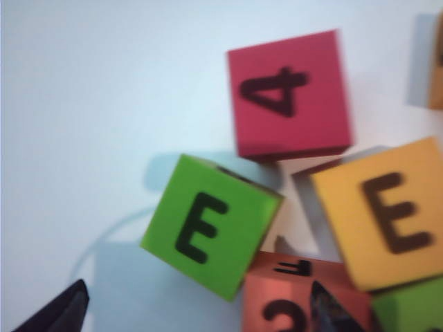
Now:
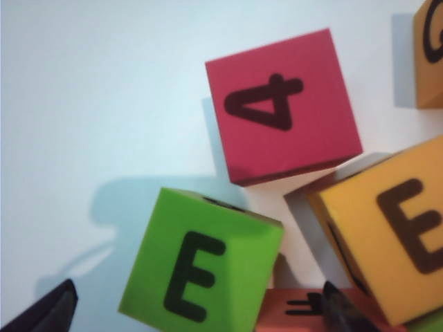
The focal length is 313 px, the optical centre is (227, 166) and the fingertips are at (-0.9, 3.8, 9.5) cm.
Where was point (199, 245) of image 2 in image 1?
[207, 204]
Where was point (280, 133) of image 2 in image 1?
[284, 119]
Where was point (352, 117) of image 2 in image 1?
[346, 112]
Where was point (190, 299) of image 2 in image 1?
[195, 244]
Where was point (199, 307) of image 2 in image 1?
[202, 252]
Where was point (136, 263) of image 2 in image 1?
[157, 211]
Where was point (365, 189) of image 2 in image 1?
[352, 176]
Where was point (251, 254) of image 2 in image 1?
[248, 217]
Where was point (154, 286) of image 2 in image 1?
[168, 231]
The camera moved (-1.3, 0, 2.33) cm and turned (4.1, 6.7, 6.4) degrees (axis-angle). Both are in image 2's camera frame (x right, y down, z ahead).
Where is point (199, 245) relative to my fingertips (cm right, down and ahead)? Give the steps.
In image 1: (207, 204)
Lens distortion: small
Corrected for the turn = (207, 204) rotated by (-4.1, -6.7, -6.4) degrees = (175, 232)
Disparity in x = 175 - 199 = -24 px
Pixels from centre = 175 - 227 = -52 px
Depth = (focal length * move right - pixels from centre * move ahead) / disparity = (313 * (-1.3) - (-52) * 2.33) / (-24) = (-406.9 - (-121.16)) / (-24) = -285.74 / (-24) = 11.9 cm
Right of the camera = (x - centre x) * depth / focal length = (199 - 227) * 11.9 / 313 = -1.1 cm
Down from the camera = (y - centre y) * depth / focal length = (245 - 166) * 11.9 / 313 = 3.0 cm
From the fingertips = (right, down, depth) - fingertips = (-1.1, 3.0, 11.9) - (-0.9, 3.8, 9.5) = (-0.2, -0.8, 2.4) cm
Between the fingers? no
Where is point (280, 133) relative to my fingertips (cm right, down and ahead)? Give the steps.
In image 1: (284, 119)
Lens distortion: small
Corrected for the turn = (284, 119) rotated by (-4.1, -6.7, -6.4) degrees = (242, 138)
Disparity in x = 242 - 280 = -38 px
Pixels from centre = 242 - 227 = 15 px
Depth = (focal length * move right - pixels from centre * move ahead) / disparity = (313 * (-1.3) - 15 * 2.33) / (-38) = (-406.9 - 34.95) / (-38) = -441.85 / (-38) = 11.6 cm
Right of the camera = (x - centre x) * depth / focal length = (280 - 227) * 11.6 / 313 = 2.0 cm
Down from the camera = (y - centre y) * depth / focal length = (133 - 166) * 11.6 / 313 = -1.2 cm
From the fingertips = (right, down, depth) - fingertips = (2.0, -1.2, 11.6) - (-0.9, 3.8, 9.5) = (2.9, -5.0, 2.1) cm
Between the fingers? no
